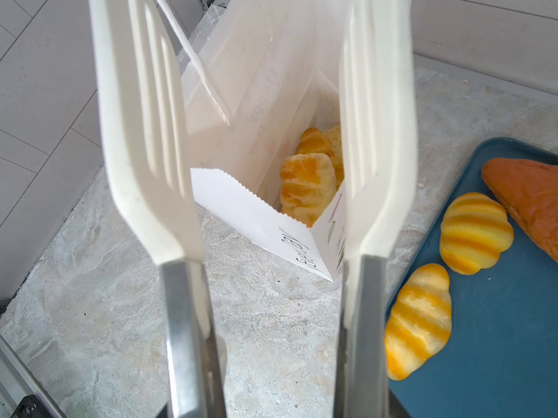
The gap from the gripper tips to the teal tray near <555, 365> is around 369 millimeters.
With respect to the gripper tips, the lateral displacement of the striped croissant near <418, 329> is 158 millimeters right.
